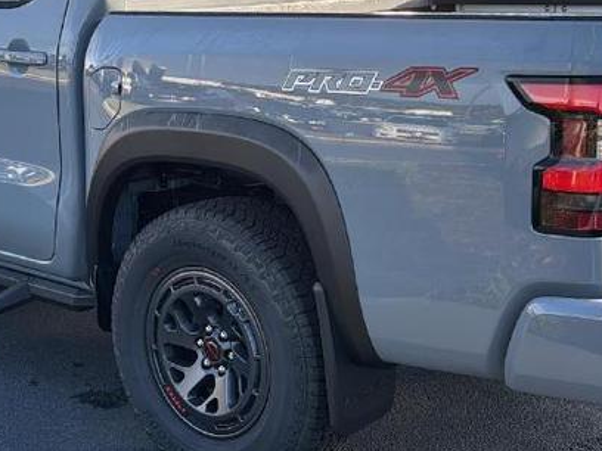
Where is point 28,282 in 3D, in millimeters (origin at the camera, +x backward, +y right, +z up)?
(-4259, -987, -206)

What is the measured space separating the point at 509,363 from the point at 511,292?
18cm

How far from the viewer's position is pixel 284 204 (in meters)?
3.58

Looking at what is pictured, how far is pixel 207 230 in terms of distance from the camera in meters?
3.55

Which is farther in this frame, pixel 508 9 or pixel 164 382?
pixel 508 9

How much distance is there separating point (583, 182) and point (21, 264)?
7.43 feet

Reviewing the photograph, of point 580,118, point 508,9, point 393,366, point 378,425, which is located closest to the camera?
point 580,118

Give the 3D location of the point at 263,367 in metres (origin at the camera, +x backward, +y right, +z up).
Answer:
(-3.53, -0.11, -0.42)

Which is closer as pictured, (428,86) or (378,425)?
(428,86)

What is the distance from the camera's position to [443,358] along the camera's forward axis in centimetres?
318

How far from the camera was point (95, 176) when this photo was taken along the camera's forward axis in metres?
3.84

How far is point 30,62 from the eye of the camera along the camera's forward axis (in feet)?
13.1

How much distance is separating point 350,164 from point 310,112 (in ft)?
0.62

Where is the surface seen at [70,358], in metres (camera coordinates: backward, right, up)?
(-4.88, -0.96, -0.55)

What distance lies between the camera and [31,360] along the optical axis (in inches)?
191

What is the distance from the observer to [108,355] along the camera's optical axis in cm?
492

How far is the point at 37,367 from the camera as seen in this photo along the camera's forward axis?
4769 mm

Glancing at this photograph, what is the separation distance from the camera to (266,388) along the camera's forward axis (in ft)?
11.6

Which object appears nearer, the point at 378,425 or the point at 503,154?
the point at 503,154

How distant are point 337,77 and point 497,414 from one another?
177 centimetres

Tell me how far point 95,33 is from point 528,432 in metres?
2.07

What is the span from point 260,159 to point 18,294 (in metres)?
1.33

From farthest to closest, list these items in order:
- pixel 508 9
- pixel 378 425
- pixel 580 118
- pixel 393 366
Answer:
pixel 508 9, pixel 378 425, pixel 393 366, pixel 580 118
